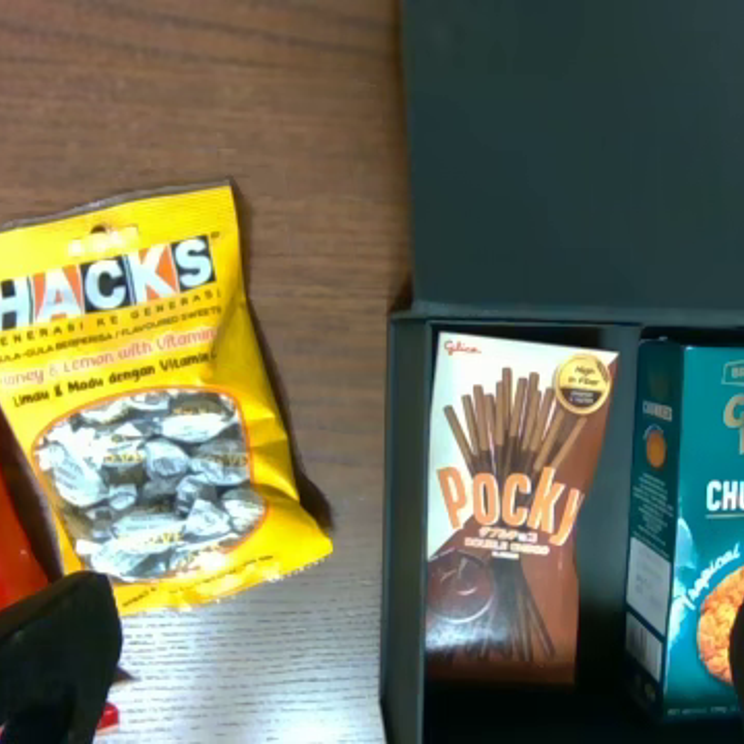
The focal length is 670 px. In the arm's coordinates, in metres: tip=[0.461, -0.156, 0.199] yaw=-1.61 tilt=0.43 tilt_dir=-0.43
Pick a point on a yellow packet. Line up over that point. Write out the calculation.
Yellow packet: at (100, 308)
Where the gripper would land: (336, 421)
Error right in the image ≈ -0.092 m
Error up in the image ≈ 0.047 m
Image right, in the arm's axes = (cos(yaw), sin(yaw)) = (cos(-1.61), sin(-1.61)) = (-0.039, -0.999)
Image up, in the arm's axes = (-sin(yaw), cos(yaw)) = (0.999, -0.039)
Move = error right * image right + error up * image up = -0.092 * (-0.039, -0.999) + 0.047 * (0.999, -0.039) = (0.051, 0.090) m
Target = tip + move = (0.461, -0.156) + (0.051, 0.090) = (0.512, -0.066) m
Distance to move = sqrt(0.051^2 + 0.090^2) = 0.103 m
Lined up before moving (within 0.02 m)? 0.103 >= 0.02, so no
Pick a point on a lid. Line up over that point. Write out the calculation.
Lid: at (656, 182)
Where the gripper would land: (336, 421)
Error right in the image ≈ 0.112 m
Error up in the image ≈ 0.095 m
Image right, in the arm's axes = (cos(yaw), sin(yaw)) = (cos(-1.61), sin(-1.61)) = (-0.039, -0.999)
Image up, in the arm's axes = (-sin(yaw), cos(yaw)) = (0.999, -0.039)
Move = error right * image right + error up * image up = 0.112 * (-0.039, -0.999) + 0.095 * (0.999, -0.039) = (0.091, -0.116) m
Target = tip + move = (0.461, -0.156) + (0.091, -0.116) = (0.552, -0.272) m
Distance to move = sqrt(0.091^2 + (-0.116)^2) = 0.147 m
Lined up before moving (within 0.02 m)? 0.147 >= 0.02, so no
